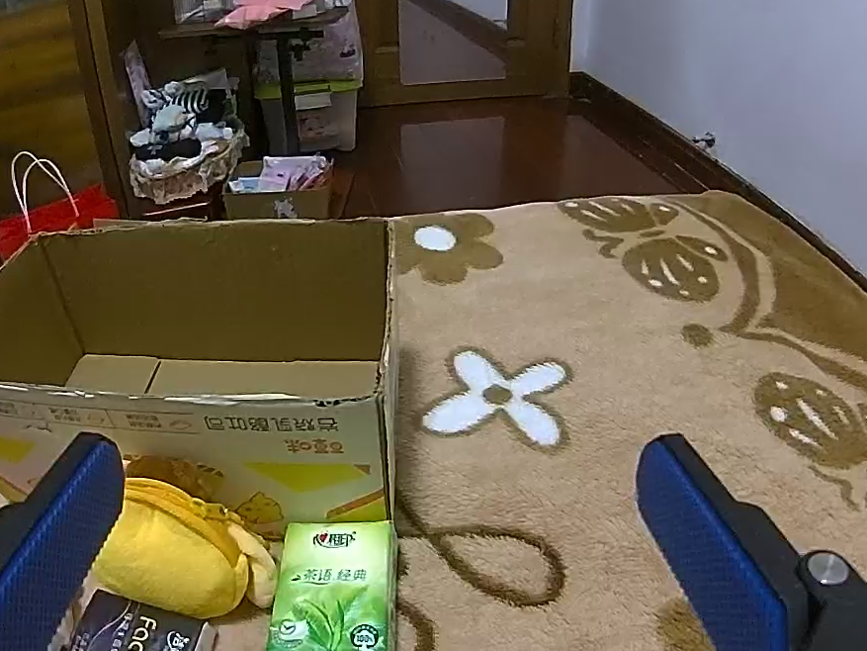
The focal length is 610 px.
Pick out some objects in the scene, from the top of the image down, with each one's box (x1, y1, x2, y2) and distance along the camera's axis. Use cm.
1. plastic storage bin: [256, 0, 364, 85]; 154.9 cm
2. plastic storage bin: [256, 80, 361, 154]; 164.2 cm
3. cardboard box: [223, 161, 332, 220]; 135.3 cm
4. yellow plush toy: [93, 477, 277, 619]; 23.5 cm

